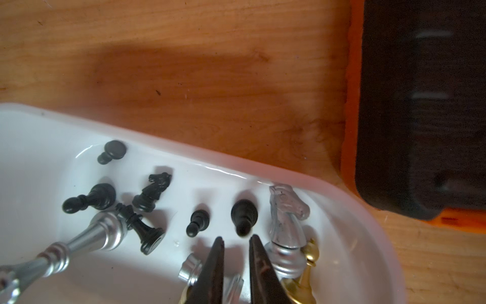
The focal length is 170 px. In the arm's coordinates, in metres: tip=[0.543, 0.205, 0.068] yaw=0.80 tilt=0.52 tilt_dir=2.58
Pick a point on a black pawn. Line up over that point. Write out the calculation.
Black pawn: pixel (244, 215)
Where the gripper would land: (242, 228)
Offset right in the picture ≈ 0.001 m
Offset up in the picture ≈ 0.006 m
Picture right, in the arm's axes = (cos(yaw), sin(yaw)) = (cos(0.80), sin(0.80)) = (0.697, 0.717)
Picture up, in the arm's axes = (-sin(yaw), cos(yaw)) = (-0.717, 0.697)
Move = offset right × picture right + offset up × picture up = 0.001 × (0.697, 0.717) + 0.006 × (-0.717, 0.697) = (-0.004, 0.005) m
Target = tip + move = (0.543, 0.205) + (-0.004, 0.005) = (0.539, 0.210) m
Length of the move = √((-0.004)² + 0.005²) = 0.006 m
Lined up already (within 0.02 m)? 0.006 < 0.02, so yes
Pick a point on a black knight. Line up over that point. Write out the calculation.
Black knight: pixel (154, 191)
Where the gripper would land: (242, 228)
Offset right in the picture ≈ -0.073 m
Offset up in the picture ≈ 0.019 m
Picture right, in the arm's axes = (cos(yaw), sin(yaw)) = (cos(0.80), sin(0.80)) = (0.697, 0.717)
Picture up, in the arm's axes = (-sin(yaw), cos(yaw)) = (-0.717, 0.697)
Move = offset right × picture right + offset up × picture up = -0.073 × (0.697, 0.717) + 0.019 × (-0.717, 0.697) = (-0.065, -0.039) m
Target = tip + move = (0.543, 0.205) + (-0.065, -0.039) = (0.478, 0.166) m
Length of the move = √((-0.065)² + (-0.039)²) = 0.076 m
Lined up already (within 0.02 m)? 0.076 ≥ 0.02, so no
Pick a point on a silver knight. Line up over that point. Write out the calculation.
Silver knight: pixel (286, 212)
Where the gripper would land: (242, 228)
Offset right in the picture ≈ 0.031 m
Offset up in the picture ≈ 0.010 m
Picture right, in the arm's axes = (cos(yaw), sin(yaw)) = (cos(0.80), sin(0.80)) = (0.697, 0.717)
Picture up, in the arm's axes = (-sin(yaw), cos(yaw)) = (-0.717, 0.697)
Move = offset right × picture right + offset up × picture up = 0.031 × (0.697, 0.717) + 0.010 × (-0.717, 0.697) = (0.014, 0.029) m
Target = tip + move = (0.543, 0.205) + (0.014, 0.029) = (0.557, 0.234) m
Length of the move = √(0.014² + 0.029²) = 0.032 m
Lined up already (within 0.02 m)? 0.032 ≥ 0.02, so no
